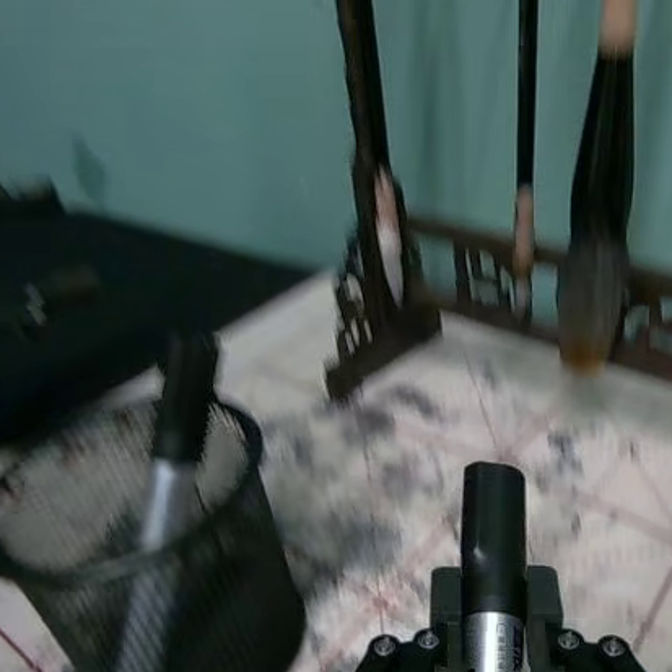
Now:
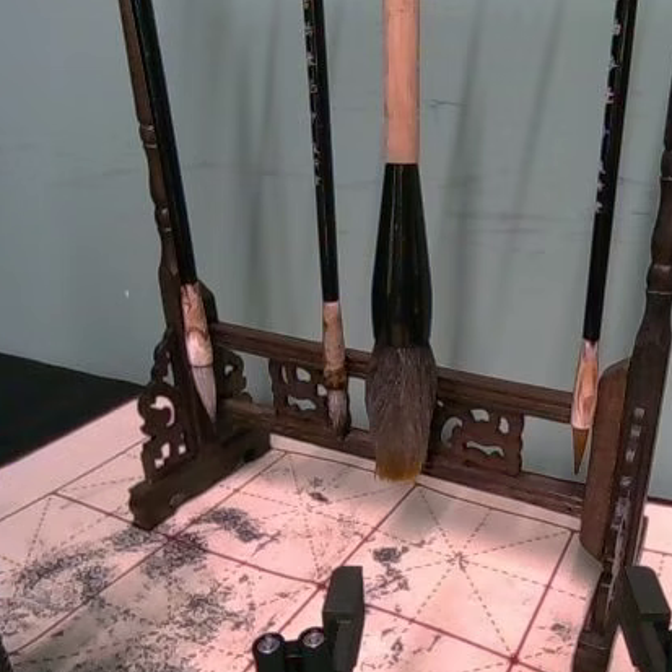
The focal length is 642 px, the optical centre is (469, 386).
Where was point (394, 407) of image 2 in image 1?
[588, 298]
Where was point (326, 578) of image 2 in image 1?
[505, 455]
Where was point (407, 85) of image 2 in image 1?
out of view
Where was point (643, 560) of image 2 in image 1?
out of view
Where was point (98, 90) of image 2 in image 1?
out of view
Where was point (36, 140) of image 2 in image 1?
out of view
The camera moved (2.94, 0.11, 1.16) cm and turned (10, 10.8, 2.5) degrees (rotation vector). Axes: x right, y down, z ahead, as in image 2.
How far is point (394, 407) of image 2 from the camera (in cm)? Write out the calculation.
Match in image 1: (588, 298)
Lens distortion: small
Without the rotation = (588, 298) rotated by (-10, -10.8, -2.5) degrees = (463, 409)
Shift in x = 463 - 394 = 69 px
Pixels from centre = 463 - 469 = -6 px
Depth = (focal length · move right - pixels from centre · move ahead) / shift = (642 · 2.94 - (-6) · 1.16) / 69 = (1887.48 - (-6.96)) / 69 = 1894.44 / 69 = 27.5 cm
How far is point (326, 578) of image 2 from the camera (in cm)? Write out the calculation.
Match in image 1: (505, 455)
Lens distortion: small
Without the rotation = (505, 455) rotated by (-10, -10.8, -2.5) degrees = (388, 574)
Shift in x = 388 - 326 = 62 px
Pixels from centre = 388 - 469 = -81 px
Depth = (focal length · move right - pixels from centre · move ahead) / shift = (642 · 2.94 - (-81) · 1.16) / 62 = (1887.48 - (-93.96)) / 62 = 1981.44 / 62 = 32.0 cm
